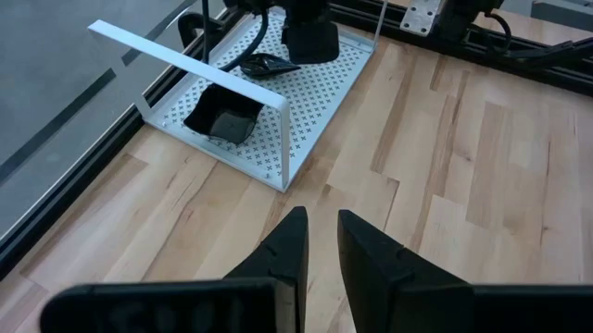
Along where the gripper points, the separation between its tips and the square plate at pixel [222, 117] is 32.5 cm.
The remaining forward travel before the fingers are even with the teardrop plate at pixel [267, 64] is 39.9 cm.
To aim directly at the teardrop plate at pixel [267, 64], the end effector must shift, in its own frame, up.
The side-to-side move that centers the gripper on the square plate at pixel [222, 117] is 11.9 cm to the left.
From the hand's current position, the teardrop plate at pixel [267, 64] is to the left.
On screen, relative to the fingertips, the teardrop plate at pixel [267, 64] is higher.
